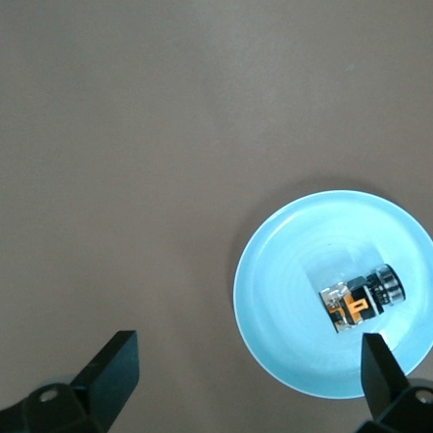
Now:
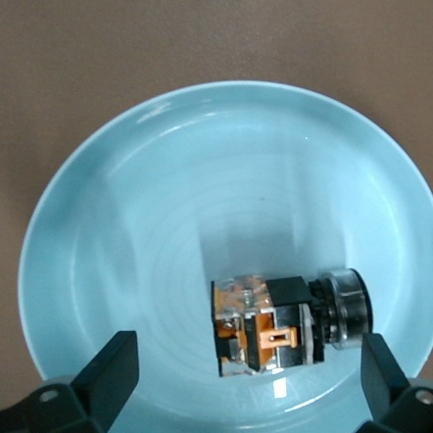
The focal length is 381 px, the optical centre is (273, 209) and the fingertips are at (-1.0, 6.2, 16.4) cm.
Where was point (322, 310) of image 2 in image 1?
[375, 287]
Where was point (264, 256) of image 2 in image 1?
[339, 271]
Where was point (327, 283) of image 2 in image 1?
[374, 274]
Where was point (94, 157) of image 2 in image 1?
[250, 253]
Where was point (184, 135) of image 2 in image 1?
[285, 228]
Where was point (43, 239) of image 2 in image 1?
[239, 298]
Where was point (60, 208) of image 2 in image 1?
[241, 281]
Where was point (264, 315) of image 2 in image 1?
[347, 296]
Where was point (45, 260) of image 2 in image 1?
[242, 307]
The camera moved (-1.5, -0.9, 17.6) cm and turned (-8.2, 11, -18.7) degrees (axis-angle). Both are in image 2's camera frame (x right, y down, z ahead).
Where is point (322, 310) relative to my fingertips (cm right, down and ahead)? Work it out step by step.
Match in image 1: (375, 287)
Lens distortion: small
Without the rotation = (375, 287) rotated by (8.2, -11, 18.7) degrees = (279, 246)
Disparity in y = 246 - 310 = -64 px
Pixels from centre = 246 - 209 = 37 px
Depth = (focal length × move down - pixels from centre × move ahead) / disparity = (381 × (-0.9) - 37 × 17.6) / (-64) = (-342.9 - 651.2) / (-64) = -994.1 / (-64) = 15.5 cm
Right of the camera = (x - centre x) × depth / focal length = (322 - 273) × 15.5 / 381 = 2.0 cm
Down from the camera = (y - centre y) × depth / focal length = (310 - 209) × 15.5 / 381 = 4.1 cm
Offset = (right, down, depth) - fingertips = (2.0, 4.1, 15.5) - (-1.0, 6.2, 16.4) = (3.0, -2.1, -0.9) cm
Between the fingers? no
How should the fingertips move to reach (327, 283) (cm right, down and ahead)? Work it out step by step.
Match in image 1: (374, 274)
Lens distortion: small
Without the rotation = (374, 274) rotated by (8.2, -11, 18.7) degrees = (283, 235)
Disparity in y = 235 - 283 = -48 px
Pixels from centre = 235 - 209 = 26 px
Depth = (focal length × move down - pixels from centre × move ahead) / disparity = (381 × (-0.9) - 26 × 17.6) / (-48) = (-342.9 - 457.6) / (-48) = -800.5 / (-48) = 16.7 cm
Right of the camera = (x - centre x) × depth / focal length = (327 - 273) × 16.7 / 381 = 2.4 cm
Down from the camera = (y - centre y) × depth / focal length = (283 - 209) × 16.7 / 381 = 3.2 cm
Offset = (right, down, depth) - fingertips = (2.4, 3.2, 16.7) - (-1.0, 6.2, 16.4) = (3.4, -3.0, 0.3) cm
Between the fingers? no
